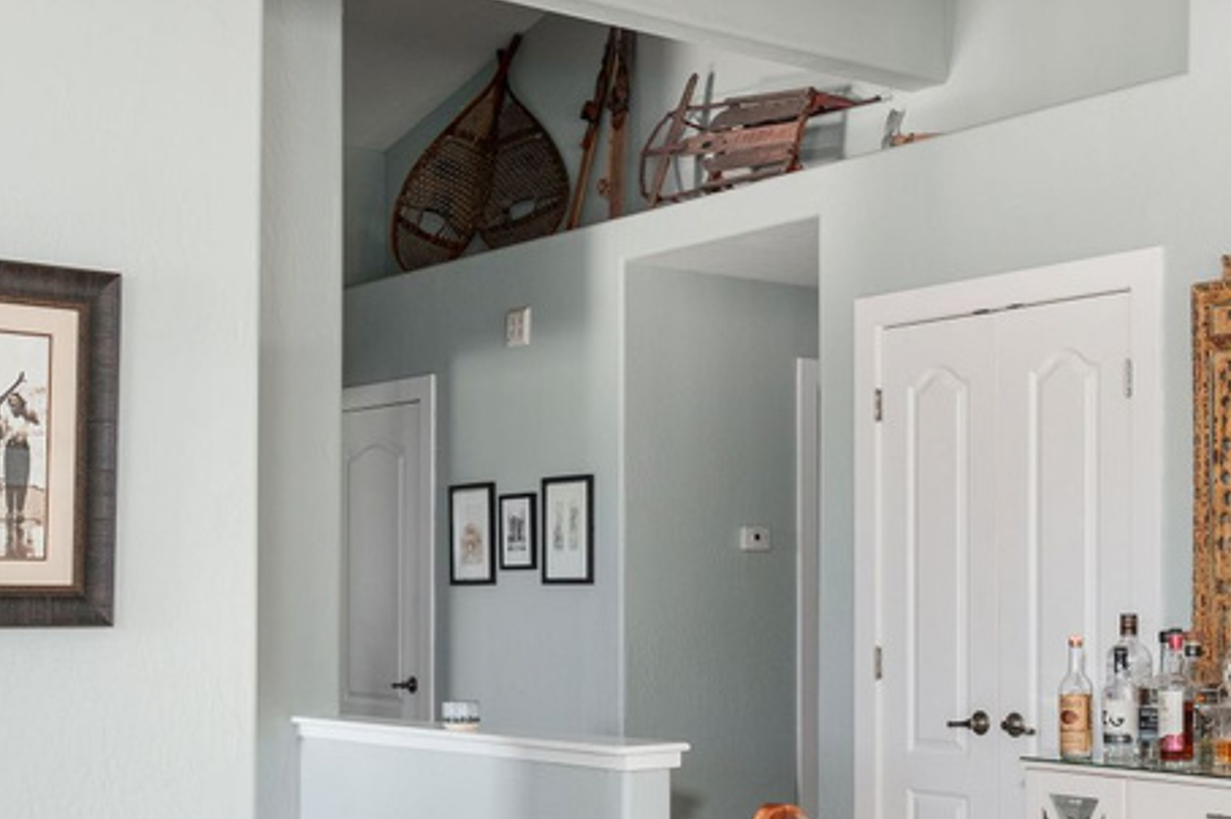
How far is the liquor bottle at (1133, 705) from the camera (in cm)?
444.7
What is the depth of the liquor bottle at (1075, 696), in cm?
443.8
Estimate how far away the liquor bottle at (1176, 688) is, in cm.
423.8
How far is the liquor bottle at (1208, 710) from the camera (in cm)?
441.0
